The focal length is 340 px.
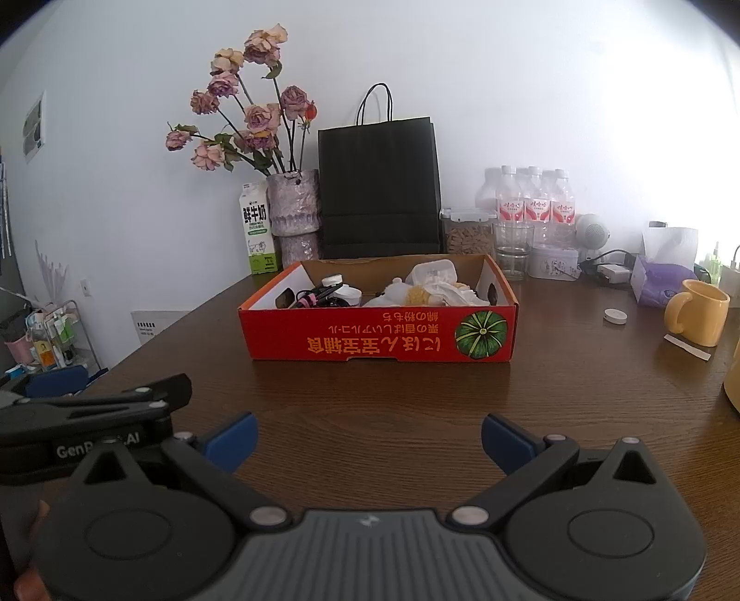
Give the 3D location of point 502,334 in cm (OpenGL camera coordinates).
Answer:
(14.5, -0.1, -36.0)

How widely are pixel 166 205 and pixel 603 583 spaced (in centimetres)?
124.7

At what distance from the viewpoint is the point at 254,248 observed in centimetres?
81.6

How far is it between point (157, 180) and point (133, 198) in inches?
6.34

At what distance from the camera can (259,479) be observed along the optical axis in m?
0.254

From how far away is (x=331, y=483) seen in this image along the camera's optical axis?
0.249 meters

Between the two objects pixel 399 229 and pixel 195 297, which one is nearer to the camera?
pixel 399 229

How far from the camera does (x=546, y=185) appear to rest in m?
0.647

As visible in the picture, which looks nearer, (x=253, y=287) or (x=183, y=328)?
(x=183, y=328)

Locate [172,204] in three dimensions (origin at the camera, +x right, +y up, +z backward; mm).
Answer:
(-652, 424, -935)

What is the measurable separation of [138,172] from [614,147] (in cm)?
144.1

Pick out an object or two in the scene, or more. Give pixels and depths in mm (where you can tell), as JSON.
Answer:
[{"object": "small white cap", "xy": [615, 317], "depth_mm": 431}, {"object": "red cardboard box", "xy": [377, 334], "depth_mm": 384}, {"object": "yellow mug", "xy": [696, 318]}, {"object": "glass", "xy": [512, 249]}]

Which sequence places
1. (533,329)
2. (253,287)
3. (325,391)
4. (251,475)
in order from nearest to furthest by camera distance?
(251,475) < (325,391) < (533,329) < (253,287)

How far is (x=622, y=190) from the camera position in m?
0.603

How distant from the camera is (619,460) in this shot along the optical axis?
0.065 meters

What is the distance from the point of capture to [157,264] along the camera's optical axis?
105.6 centimetres

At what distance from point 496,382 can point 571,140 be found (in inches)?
25.20

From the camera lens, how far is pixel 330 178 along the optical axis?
0.689 meters
